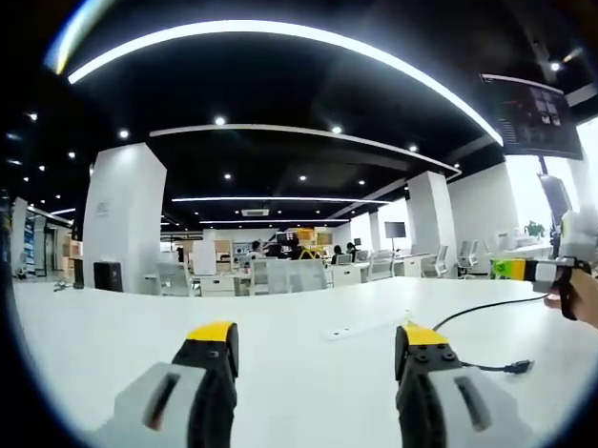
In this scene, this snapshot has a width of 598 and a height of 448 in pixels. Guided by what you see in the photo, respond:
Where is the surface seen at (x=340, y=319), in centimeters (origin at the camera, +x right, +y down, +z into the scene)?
(11.0, 26.4, 50.1)

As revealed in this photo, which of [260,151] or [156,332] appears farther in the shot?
[260,151]

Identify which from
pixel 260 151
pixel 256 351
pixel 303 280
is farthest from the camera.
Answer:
pixel 260 151

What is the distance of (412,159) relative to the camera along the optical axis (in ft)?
12.216

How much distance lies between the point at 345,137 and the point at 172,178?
3975 millimetres

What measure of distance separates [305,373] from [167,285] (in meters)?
2.372

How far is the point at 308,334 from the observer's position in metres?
0.419

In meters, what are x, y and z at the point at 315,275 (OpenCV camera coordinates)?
(0.124, 0.404, 1.525)

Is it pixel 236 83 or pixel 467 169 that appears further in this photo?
pixel 467 169

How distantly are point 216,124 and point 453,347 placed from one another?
2.928m

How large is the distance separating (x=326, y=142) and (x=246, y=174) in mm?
2025

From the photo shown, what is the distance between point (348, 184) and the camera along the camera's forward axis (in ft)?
16.837

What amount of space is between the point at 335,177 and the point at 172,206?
492.5 centimetres

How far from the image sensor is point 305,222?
6.167 meters

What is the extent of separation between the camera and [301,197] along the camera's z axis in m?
5.610

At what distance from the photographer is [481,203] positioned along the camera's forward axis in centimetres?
340.6

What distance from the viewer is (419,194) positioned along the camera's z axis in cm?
406.2

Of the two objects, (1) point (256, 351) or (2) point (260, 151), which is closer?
(1) point (256, 351)

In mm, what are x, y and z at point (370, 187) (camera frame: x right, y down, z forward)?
(1995, -1040, 5323)

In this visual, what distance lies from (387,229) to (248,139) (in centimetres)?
327.5

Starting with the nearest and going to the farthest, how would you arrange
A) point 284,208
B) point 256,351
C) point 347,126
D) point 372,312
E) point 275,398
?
point 275,398 < point 256,351 < point 372,312 < point 347,126 < point 284,208

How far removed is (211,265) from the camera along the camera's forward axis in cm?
218.0

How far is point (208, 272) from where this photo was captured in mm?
2145
